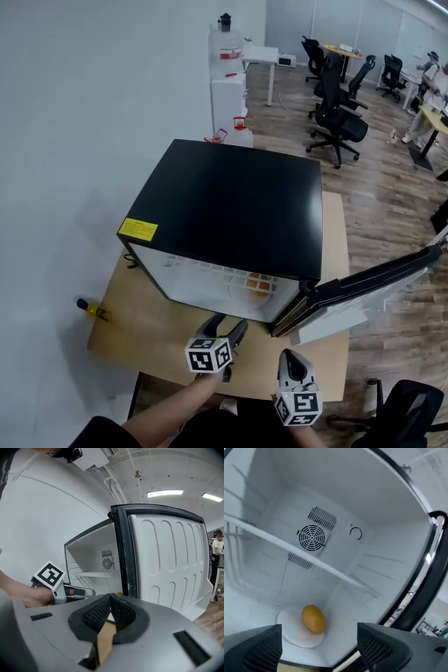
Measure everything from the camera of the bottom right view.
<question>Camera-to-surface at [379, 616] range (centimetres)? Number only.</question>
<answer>15.9</answer>
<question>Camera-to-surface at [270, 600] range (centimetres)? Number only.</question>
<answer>27.4</answer>
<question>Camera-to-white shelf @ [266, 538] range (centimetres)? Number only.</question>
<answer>13.2</answer>
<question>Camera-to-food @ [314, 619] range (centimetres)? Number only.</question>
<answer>24.0</answer>
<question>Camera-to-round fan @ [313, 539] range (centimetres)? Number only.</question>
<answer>28.7</answer>
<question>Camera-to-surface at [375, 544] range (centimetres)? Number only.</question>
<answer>29.4</answer>
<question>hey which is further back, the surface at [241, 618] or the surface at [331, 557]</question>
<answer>surface at [331, 557]</answer>
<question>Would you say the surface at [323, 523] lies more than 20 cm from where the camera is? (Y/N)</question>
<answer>Y</answer>
